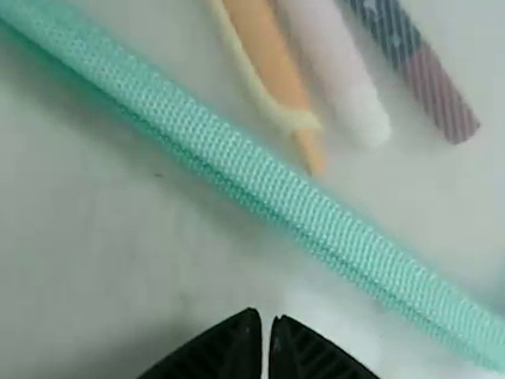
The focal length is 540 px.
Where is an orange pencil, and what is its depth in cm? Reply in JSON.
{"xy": [244, 12], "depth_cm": 15.0}
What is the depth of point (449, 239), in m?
0.166
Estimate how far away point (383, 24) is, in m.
0.165
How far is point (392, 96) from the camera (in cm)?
16.7
